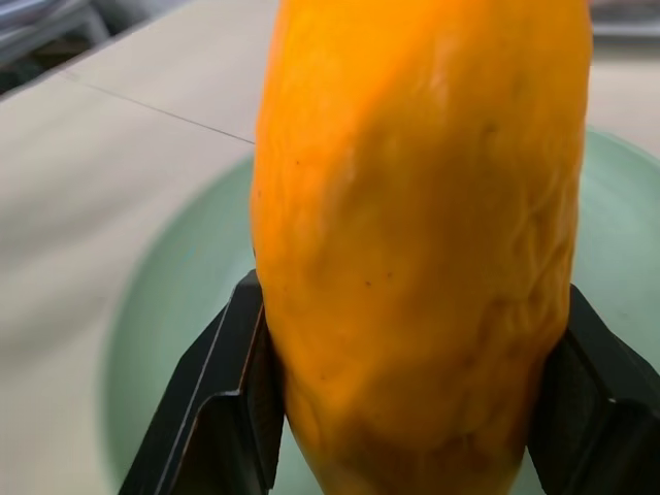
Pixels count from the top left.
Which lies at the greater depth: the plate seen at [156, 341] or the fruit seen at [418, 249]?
The plate.
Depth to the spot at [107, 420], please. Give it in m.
~0.121 m.
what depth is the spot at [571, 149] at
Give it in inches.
~2.2 in.
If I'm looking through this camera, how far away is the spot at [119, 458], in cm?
~11.4 cm.
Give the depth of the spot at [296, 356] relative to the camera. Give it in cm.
~6.2 cm.
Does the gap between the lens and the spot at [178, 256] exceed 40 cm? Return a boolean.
False
